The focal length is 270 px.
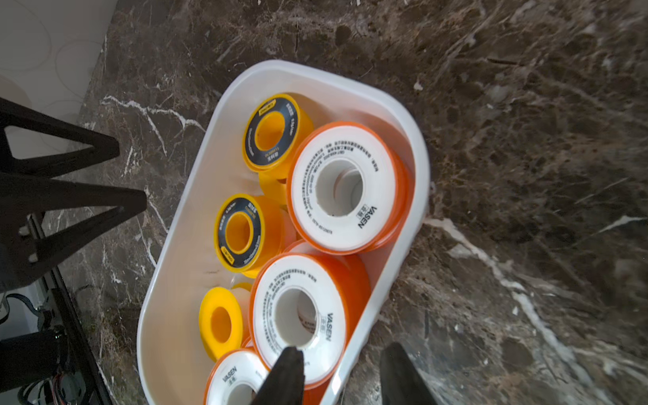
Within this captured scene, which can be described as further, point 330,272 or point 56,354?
point 56,354

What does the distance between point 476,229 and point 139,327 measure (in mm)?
257

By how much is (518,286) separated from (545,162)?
2.69 inches

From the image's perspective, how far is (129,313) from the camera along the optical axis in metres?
0.357

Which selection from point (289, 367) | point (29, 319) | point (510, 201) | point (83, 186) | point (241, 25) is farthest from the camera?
point (29, 319)

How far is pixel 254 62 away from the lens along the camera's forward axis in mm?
283

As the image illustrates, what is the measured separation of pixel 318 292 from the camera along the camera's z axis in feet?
0.504

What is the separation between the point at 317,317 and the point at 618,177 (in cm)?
17.4

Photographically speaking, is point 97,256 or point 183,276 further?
point 97,256

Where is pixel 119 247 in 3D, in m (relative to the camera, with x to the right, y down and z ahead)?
(-0.282, 0.059, 0.388)

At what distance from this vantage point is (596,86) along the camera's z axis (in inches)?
5.38

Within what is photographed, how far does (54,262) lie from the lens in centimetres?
18.2

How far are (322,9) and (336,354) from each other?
259mm

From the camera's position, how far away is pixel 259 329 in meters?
0.172

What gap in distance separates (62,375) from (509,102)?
2.010ft

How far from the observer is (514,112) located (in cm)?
15.6

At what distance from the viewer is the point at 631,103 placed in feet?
0.421

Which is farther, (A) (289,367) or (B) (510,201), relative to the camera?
(B) (510,201)

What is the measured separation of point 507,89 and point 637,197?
0.084 m

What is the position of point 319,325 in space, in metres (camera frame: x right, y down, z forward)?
(-0.002, 0.065, 0.150)

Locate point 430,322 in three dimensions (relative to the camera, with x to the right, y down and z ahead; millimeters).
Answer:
(70, 73, 168)

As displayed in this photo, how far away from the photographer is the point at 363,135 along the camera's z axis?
0.483 feet

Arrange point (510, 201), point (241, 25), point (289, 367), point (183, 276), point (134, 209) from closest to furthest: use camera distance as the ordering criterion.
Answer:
point (289, 367), point (510, 201), point (134, 209), point (183, 276), point (241, 25)
